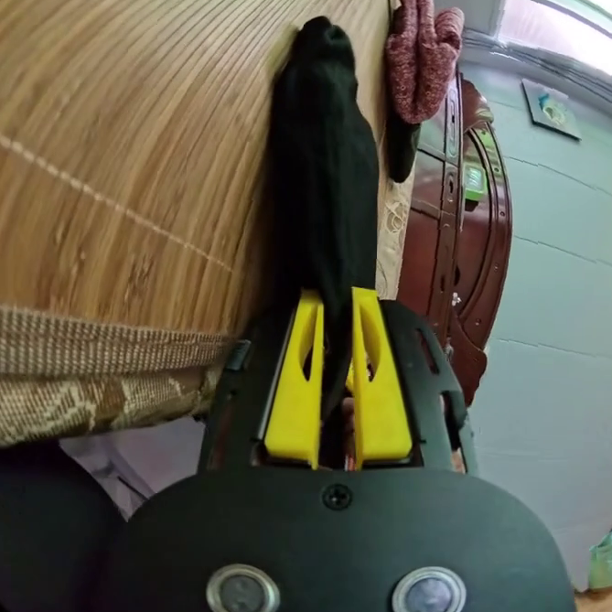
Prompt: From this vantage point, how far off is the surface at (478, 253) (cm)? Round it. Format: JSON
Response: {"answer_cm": 121}

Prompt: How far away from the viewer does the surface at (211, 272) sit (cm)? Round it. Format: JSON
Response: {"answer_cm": 13}

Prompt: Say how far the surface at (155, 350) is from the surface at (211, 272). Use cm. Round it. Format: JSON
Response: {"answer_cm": 5}

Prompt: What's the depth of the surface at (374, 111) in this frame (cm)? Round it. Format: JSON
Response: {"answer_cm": 48}

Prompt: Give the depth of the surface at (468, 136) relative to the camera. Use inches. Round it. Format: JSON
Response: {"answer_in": 51}

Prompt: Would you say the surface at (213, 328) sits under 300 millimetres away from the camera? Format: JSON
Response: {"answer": true}

